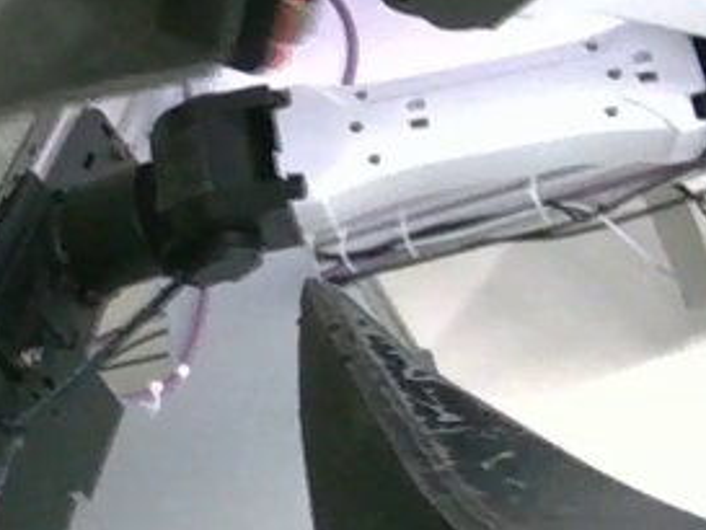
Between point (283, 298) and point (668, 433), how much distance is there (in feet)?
1.598

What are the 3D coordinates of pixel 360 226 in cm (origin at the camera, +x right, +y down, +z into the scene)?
(0.2, -1.9, 54.9)

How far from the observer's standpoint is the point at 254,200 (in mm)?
526

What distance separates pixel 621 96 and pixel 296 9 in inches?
12.24

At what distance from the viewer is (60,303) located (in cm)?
57.8

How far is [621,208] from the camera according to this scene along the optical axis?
35.23 inches

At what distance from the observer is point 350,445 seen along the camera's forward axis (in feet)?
0.350

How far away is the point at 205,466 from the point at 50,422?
150mm

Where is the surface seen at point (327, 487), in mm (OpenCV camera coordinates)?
(-3, 23, 120)

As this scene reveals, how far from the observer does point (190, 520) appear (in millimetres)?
660

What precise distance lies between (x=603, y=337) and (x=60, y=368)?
0.750 meters

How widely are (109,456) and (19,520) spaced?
0.088 meters

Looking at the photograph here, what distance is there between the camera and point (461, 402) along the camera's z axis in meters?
0.104

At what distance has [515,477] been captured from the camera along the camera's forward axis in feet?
0.285

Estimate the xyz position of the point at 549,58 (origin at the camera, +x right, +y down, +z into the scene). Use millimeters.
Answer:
(85, -92, 509)

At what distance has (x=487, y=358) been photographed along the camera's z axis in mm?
1244

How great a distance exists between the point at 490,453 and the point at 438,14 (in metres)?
0.267

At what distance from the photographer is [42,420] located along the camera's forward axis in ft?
1.829
